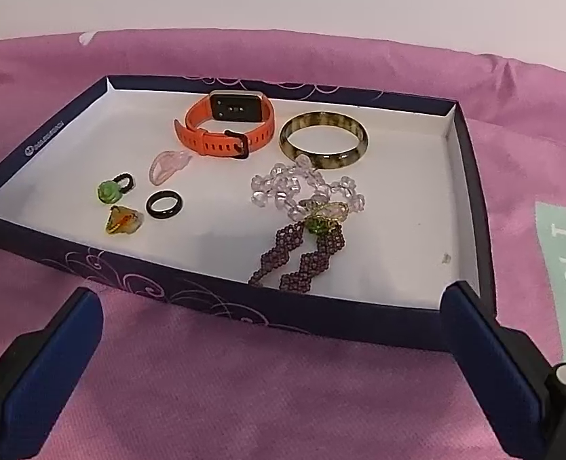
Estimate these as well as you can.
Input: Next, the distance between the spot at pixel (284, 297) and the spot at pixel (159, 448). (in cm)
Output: About 8.2 centimeters.
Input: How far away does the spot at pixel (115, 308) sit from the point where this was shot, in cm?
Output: I'd estimate 19.6 centimeters.
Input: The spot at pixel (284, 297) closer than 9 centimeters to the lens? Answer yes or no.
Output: no
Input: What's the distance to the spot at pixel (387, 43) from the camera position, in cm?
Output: Approximately 33.7 centimeters.
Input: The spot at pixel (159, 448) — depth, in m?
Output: Maybe 0.146 meters.
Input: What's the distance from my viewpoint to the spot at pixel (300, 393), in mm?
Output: I'd estimate 165 millimeters.
